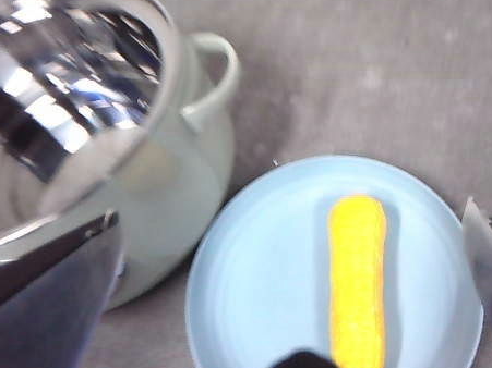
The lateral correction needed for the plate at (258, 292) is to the left.
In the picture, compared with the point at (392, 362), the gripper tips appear higher.
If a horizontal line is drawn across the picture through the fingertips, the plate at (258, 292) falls below it.
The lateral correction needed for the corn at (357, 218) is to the right.
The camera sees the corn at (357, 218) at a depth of 34.0 centimeters.
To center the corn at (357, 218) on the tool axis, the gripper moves 4.2 centimeters to the right and 10.8 centimeters down.
